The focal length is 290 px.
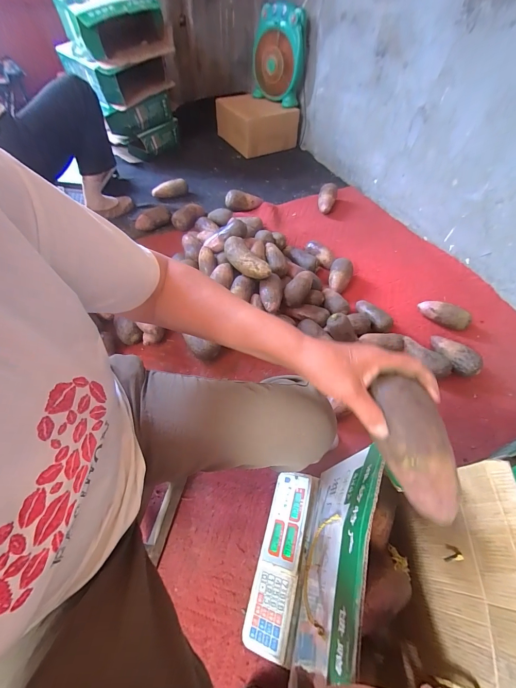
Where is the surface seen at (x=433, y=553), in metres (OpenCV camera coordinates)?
(0.275, 0.329, 0.457)

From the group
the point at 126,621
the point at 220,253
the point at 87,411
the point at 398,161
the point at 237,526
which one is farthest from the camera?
the point at 398,161

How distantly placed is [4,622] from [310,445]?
302mm

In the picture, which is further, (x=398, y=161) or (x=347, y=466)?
(x=398, y=161)

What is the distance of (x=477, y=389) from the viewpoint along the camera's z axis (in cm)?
90.8

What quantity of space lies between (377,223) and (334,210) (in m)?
0.21

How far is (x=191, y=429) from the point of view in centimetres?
38.4

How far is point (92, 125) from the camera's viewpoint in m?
1.02

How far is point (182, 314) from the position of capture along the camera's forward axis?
347 mm

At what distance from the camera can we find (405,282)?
1.15 meters

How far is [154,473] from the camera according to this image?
0.44m

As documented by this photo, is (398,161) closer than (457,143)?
No

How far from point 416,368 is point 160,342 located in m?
0.79

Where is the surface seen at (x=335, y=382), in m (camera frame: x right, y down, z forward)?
(0.075, 0.037, 0.281)

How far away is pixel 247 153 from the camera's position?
4.823ft

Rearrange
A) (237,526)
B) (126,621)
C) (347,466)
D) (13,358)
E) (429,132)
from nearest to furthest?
(13,358) < (126,621) < (347,466) < (237,526) < (429,132)

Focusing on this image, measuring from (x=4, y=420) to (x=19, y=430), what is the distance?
0.57 inches

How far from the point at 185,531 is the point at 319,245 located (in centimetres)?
102.2

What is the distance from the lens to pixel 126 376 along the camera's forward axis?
42.2 cm

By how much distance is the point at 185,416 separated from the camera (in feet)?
1.29

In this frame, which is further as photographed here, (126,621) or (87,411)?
(126,621)

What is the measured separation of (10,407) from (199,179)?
146.9cm

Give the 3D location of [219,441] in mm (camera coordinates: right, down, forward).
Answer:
(-50, 127, 378)
